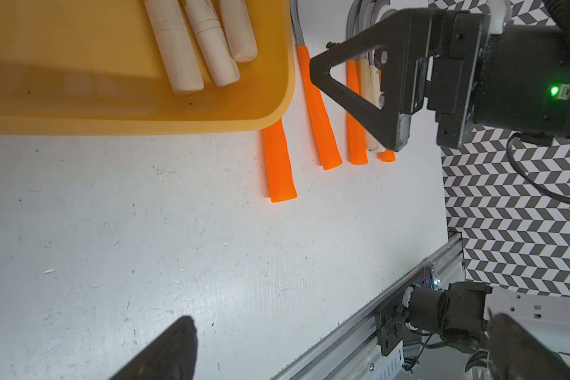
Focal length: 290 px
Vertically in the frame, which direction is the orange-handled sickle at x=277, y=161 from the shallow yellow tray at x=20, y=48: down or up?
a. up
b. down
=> b. down
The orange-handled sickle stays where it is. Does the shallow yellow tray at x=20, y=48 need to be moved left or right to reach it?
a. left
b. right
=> b. right
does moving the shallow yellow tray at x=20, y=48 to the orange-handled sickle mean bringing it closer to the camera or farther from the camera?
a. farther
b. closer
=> a. farther
